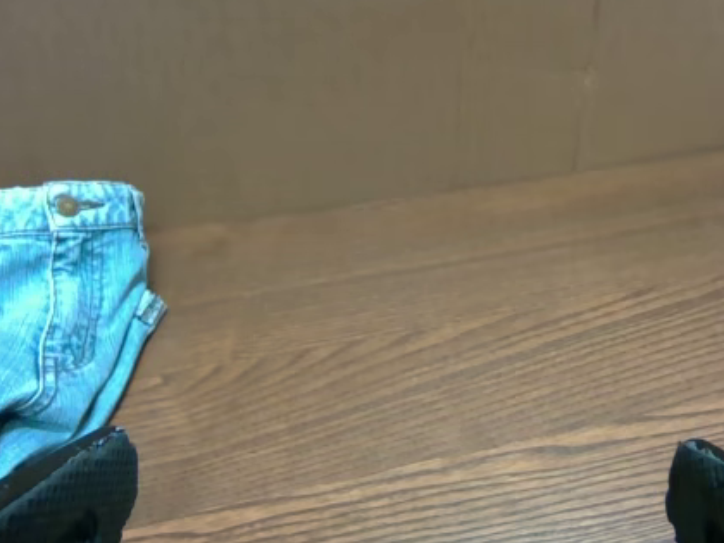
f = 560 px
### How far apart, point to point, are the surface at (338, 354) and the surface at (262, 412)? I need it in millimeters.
about 69mm

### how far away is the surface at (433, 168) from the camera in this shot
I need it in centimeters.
about 61.6cm

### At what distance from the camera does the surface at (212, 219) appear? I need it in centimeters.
about 61.2cm

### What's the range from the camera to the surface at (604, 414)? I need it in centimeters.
about 32.0cm

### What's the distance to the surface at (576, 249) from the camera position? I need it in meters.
about 0.489m

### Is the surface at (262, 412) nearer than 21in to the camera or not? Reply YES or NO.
YES

